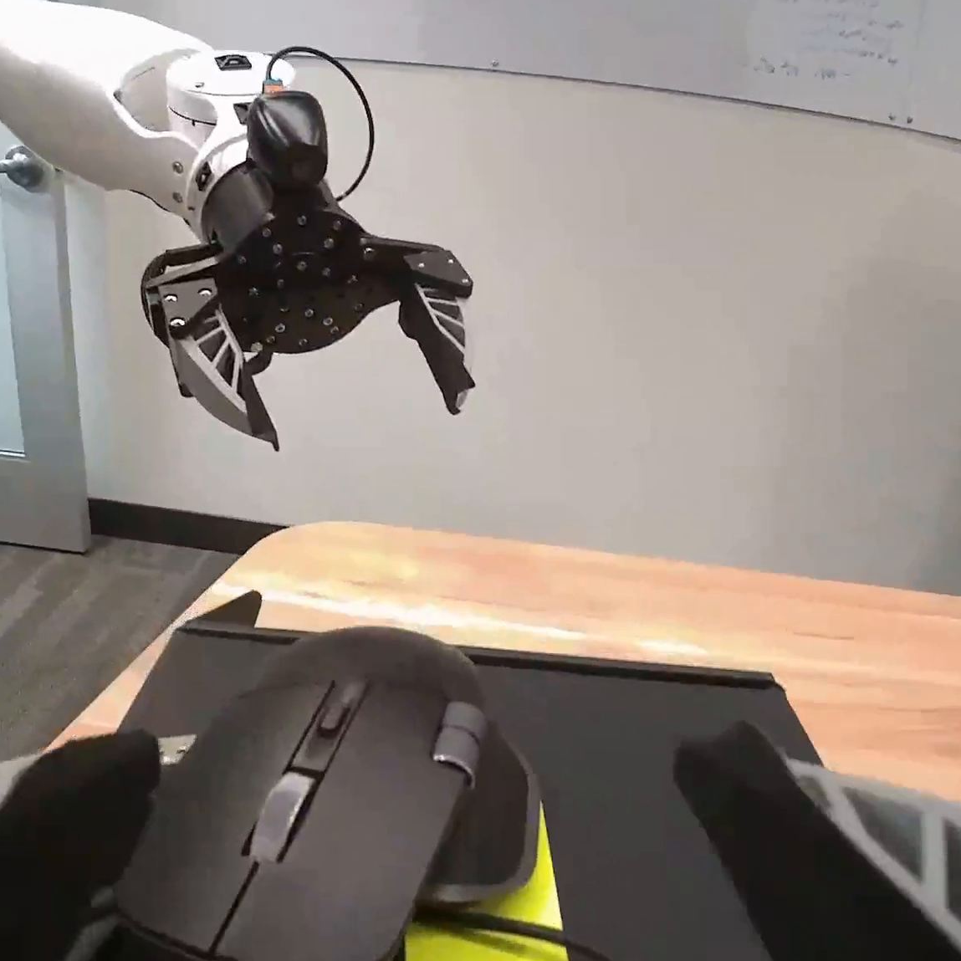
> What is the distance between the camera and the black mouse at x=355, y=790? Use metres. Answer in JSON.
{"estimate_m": 0.153}
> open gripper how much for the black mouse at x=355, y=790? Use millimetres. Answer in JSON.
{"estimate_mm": 80}
